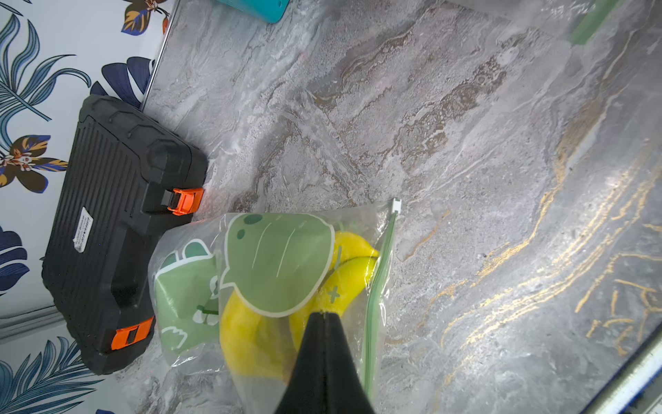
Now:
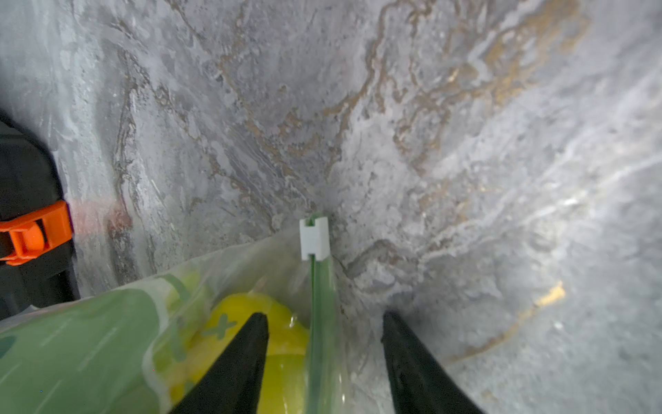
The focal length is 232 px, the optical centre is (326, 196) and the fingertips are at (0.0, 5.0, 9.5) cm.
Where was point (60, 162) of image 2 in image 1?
[213, 165]
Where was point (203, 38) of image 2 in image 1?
[334, 124]
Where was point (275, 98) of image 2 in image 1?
[359, 147]
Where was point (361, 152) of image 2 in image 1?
[389, 167]
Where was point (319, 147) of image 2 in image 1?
[374, 164]
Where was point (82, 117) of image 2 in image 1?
[247, 144]
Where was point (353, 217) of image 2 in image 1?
[384, 190]
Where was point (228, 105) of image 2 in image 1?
[338, 147]
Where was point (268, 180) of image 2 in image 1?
[350, 176]
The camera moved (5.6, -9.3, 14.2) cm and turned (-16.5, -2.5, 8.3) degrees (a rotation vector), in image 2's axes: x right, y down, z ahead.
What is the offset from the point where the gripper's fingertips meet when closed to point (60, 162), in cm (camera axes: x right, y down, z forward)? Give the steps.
Same point in image 1: (213, 165)
Lens distortion: small
Corrected for the turn = (213, 165) rotated by (16.5, 2.5, -8.3) degrees = (209, 112)
Shift in x = 209 − 60 = 149 px
Pixels from centre = 209 − 326 = -117 px
Depth = (focal length × move right − pixels from centre × move ahead) ÷ shift = (232 × 5.6 − (-117) × 14.2) ÷ 149 = (1299.2 − (-1661.4)) ÷ 149 = 2960.6 ÷ 149 = 19.9 cm
Right of the camera ≈ -22.9 cm
Down from the camera ≈ -2.6 cm
Offset = (right, down, depth) − fingertips = (-22.9, -2.6, 19.9) − (0.0, 5.0, 9.5) = (-22.9, -7.6, 10.4) cm
Would the fingertips close on that exact spot? no
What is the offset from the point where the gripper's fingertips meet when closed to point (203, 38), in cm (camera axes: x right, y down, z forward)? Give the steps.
Same point in image 1: (334, 124)
Lens distortion: small
Corrected for the turn = (334, 124) rotated by (16.5, 2.5, -8.3) degrees = (329, 40)
Shift in x = 329 − 203 = 126 px
Pixels from centre = 329 − 326 = 3 px
Depth = (focal length × move right − pixels from centre × move ahead) ÷ shift = (232 × 5.6 − 3 × 14.2) ÷ 126 = (1299.2 − 42.6) ÷ 126 = 1256.6 ÷ 126 = 10.0 cm
Right of the camera ≈ -5.3 cm
Down from the camera ≈ -6.4 cm
Offset = (right, down, depth) − fingertips = (-5.3, -6.4, 10.0) − (0.0, 5.0, 9.5) = (-5.3, -11.4, 0.5) cm
Would the fingertips close on that exact spot? no
